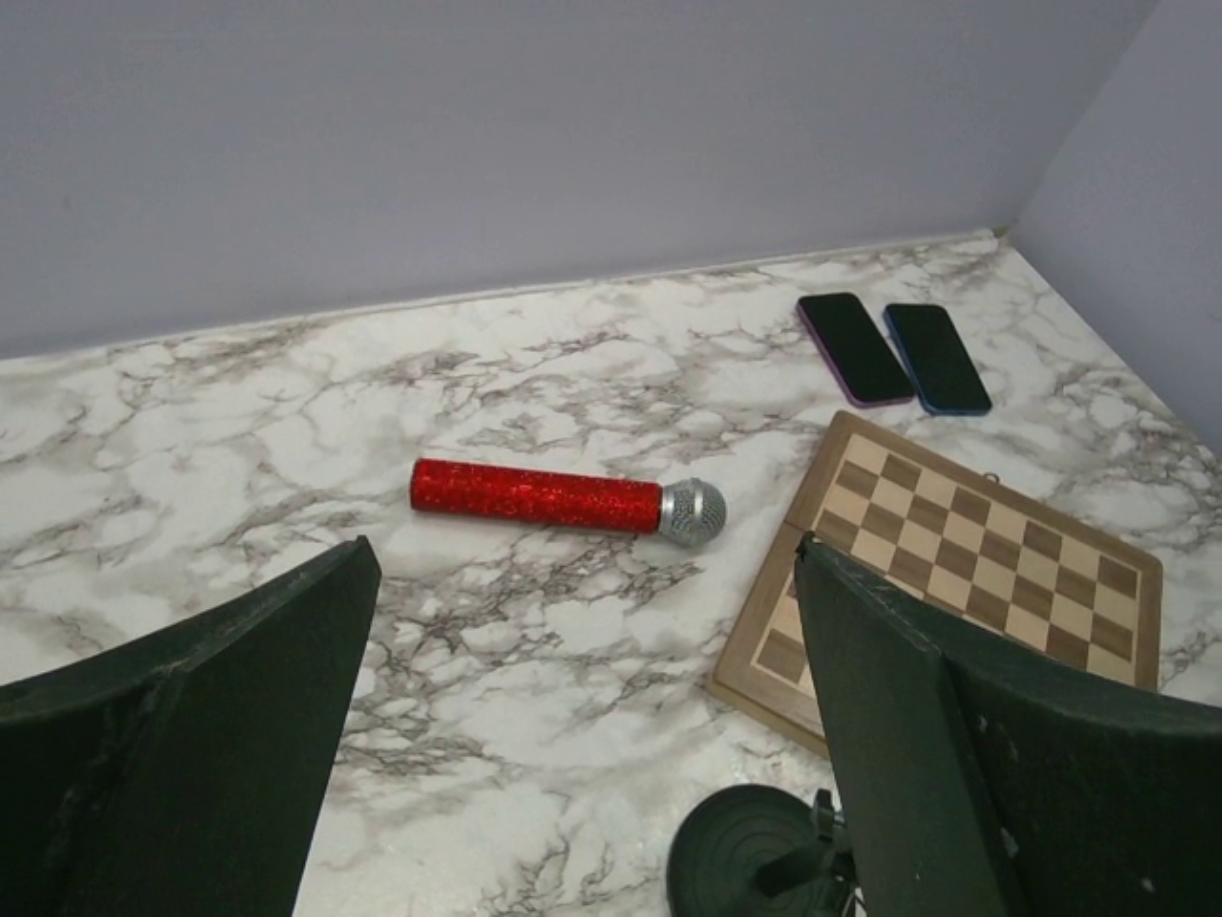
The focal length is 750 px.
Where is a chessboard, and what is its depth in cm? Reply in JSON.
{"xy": [995, 558], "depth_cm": 58.3}
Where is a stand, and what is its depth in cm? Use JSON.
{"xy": [753, 851], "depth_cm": 43.9}
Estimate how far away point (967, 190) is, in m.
0.855
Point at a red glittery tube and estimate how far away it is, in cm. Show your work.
Pixel: (464, 488)
Opposite edges: (410, 483), (659, 509)
Span in the image = √((659 - 410)² + (509 - 483)²) = 250 px
True span ≈ 18.1 cm
Depth = focal length × true span / span in the image = 750 × 18.1 / 250 = 54.3 cm
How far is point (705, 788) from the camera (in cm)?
47.4
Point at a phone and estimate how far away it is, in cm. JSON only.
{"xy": [871, 377], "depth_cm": 71.3}
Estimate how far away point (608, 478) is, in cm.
60.9
